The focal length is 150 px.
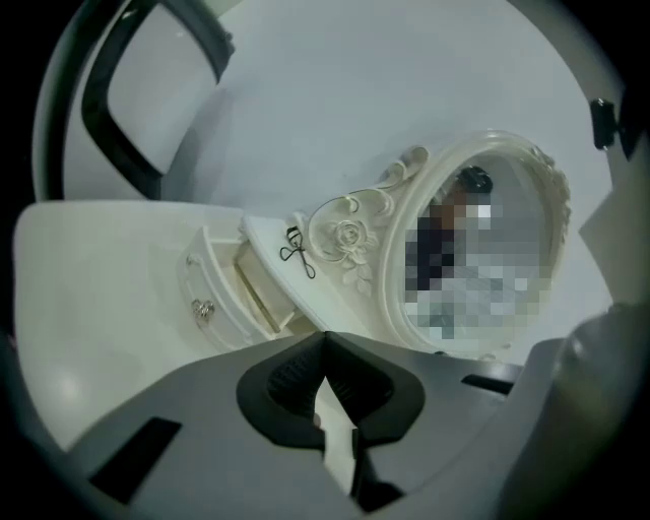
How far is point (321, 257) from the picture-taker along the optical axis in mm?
325

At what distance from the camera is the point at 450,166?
227 millimetres

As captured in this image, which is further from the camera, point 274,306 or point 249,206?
point 249,206

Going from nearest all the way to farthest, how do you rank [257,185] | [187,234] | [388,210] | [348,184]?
[187,234]
[388,210]
[348,184]
[257,185]

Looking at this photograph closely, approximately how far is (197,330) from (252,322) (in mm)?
84

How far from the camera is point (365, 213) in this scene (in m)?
0.295

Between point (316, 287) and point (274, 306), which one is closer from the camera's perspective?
point (274, 306)

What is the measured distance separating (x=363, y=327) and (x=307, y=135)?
1.568 feet

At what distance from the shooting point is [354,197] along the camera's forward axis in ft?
0.954

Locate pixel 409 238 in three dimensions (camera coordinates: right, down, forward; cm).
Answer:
(16.7, -3.9, 27.3)

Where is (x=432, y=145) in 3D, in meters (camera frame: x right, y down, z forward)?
(0.226, -0.234, 0.237)

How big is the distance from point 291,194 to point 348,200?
0.145 metres

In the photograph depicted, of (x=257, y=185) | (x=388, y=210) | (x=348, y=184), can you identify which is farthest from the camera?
(x=257, y=185)

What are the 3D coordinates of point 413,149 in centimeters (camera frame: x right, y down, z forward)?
(17.9, -21.5, 24.0)

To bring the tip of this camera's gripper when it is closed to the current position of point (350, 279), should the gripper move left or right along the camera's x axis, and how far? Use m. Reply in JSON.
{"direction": "right", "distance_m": 0.052}

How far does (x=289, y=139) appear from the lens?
32.4 centimetres

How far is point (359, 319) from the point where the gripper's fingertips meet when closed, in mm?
261

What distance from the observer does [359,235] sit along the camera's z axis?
11.37 inches

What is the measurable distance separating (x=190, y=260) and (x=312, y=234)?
22.5 cm

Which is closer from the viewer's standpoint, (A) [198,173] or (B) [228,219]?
(B) [228,219]

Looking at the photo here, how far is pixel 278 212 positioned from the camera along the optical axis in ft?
1.212

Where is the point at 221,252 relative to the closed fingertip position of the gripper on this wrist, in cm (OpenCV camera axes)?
(-15.1, -6.2, 8.5)

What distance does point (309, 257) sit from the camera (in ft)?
1.065

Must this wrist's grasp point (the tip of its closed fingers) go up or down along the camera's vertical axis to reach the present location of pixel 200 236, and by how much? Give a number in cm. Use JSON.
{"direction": "up", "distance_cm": 7.9}

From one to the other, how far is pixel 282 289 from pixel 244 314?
3.20 inches

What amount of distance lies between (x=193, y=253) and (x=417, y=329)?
0.450 metres

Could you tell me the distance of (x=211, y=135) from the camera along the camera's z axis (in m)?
0.382
